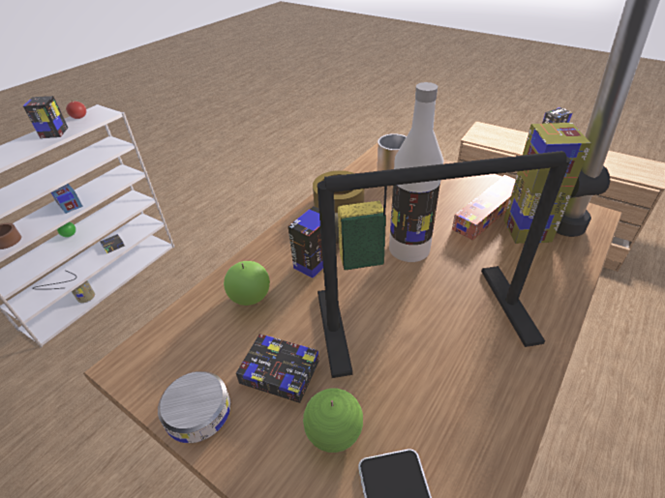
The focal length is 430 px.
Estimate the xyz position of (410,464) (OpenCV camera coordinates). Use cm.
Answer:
(9.2, 25.3, 50.5)

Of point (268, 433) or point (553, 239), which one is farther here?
point (553, 239)

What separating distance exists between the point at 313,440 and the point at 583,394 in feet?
4.620

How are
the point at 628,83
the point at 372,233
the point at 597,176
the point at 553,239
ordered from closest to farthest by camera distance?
the point at 372,233, the point at 628,83, the point at 597,176, the point at 553,239

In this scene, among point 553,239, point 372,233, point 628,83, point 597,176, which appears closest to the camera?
point 372,233

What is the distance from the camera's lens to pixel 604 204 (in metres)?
1.808

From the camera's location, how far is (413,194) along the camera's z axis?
0.676m

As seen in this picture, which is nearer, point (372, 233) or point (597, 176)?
point (372, 233)

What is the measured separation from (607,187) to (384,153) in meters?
0.418

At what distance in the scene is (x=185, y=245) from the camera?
2.222 metres

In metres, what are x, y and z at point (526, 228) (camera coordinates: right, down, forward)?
(0.349, -0.037, 0.773)

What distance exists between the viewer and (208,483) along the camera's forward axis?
514 millimetres

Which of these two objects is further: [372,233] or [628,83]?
[628,83]

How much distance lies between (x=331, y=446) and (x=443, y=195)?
594mm

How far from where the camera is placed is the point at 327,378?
60.4 centimetres

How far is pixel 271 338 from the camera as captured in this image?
62.5cm

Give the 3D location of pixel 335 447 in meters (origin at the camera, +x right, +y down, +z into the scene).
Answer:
(0.003, 0.226, 0.494)

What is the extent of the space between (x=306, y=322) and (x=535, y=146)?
469mm

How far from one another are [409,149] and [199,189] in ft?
7.106

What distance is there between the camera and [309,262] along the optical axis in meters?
0.728

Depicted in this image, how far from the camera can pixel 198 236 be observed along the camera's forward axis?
2.270 metres

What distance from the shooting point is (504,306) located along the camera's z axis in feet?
2.211

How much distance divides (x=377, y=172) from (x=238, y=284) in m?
0.301
